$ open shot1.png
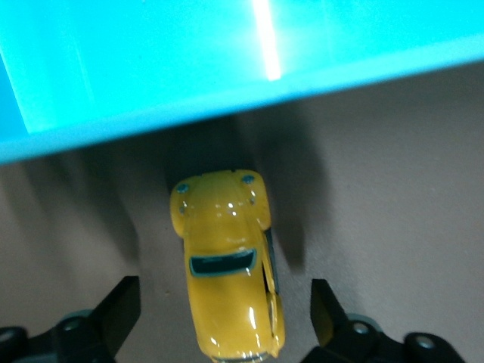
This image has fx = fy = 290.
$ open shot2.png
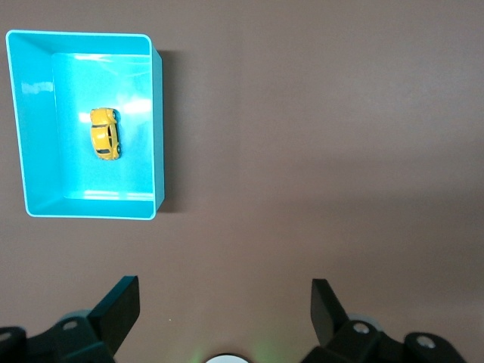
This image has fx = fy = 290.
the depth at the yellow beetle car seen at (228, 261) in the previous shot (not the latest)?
About 12.9 centimeters from the camera.
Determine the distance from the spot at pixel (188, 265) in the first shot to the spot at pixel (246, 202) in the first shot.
Around 3.9 centimeters, point to point.
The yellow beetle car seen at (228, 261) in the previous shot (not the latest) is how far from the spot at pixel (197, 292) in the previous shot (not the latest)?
I get 2.0 centimeters.
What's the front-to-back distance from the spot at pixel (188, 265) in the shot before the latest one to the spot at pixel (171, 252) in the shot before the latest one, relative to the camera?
Estimated 2.6 centimeters.
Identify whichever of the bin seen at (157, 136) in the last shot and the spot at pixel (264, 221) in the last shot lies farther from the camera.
The spot at pixel (264, 221) in the last shot, I'd say.
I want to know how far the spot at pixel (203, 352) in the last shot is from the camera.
70.3 centimeters or so.
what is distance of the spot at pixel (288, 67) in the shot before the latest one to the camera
Looks like 14.4 centimeters.
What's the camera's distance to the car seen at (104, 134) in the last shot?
That's 57.1 centimeters.
